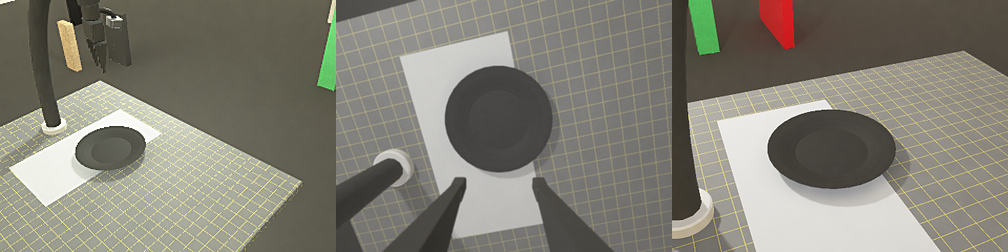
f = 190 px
What's the camera depth reading for the plate at pixel column 498, row 119 (inches)? Answer in JSON.
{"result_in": 16.9}
Could you estimate how far pixel column 474, row 70 is from the camera (inches)? Answer in JSON.
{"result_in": 16.4}
I want to know how far pixel column 557, row 166 is from the camera. [inches] Answer in JSON.
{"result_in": 17.7}
What distance is pixel column 555, row 52 from the camera at (inches)? Answer in JSON.
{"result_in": 15.9}
Estimate the distance from the camera to pixel column 517, row 77. [inches] Answer in JSON.
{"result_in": 15.8}
What's the distance from my viewpoint to pixel column 432, row 133 (inches)? Answer in JSON.
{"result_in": 17.5}
Estimate how far from the lens pixel column 416, row 16 is. [inches] Answer in JSON.
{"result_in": 15.7}
